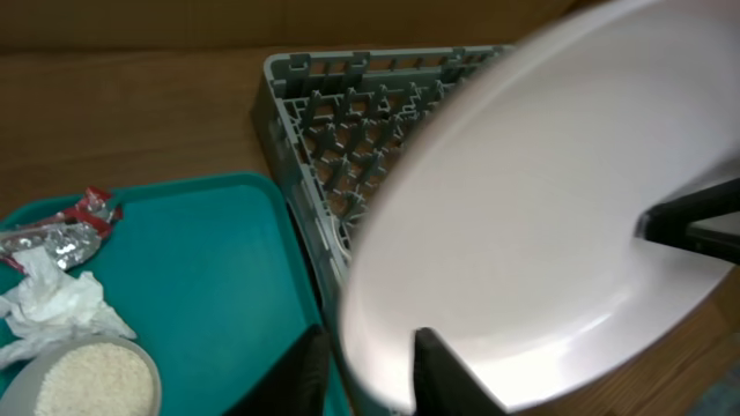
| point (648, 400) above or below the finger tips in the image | below |
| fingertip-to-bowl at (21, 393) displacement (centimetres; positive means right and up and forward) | (-30.8, -21.9, +15.2) |
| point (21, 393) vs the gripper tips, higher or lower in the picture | lower |
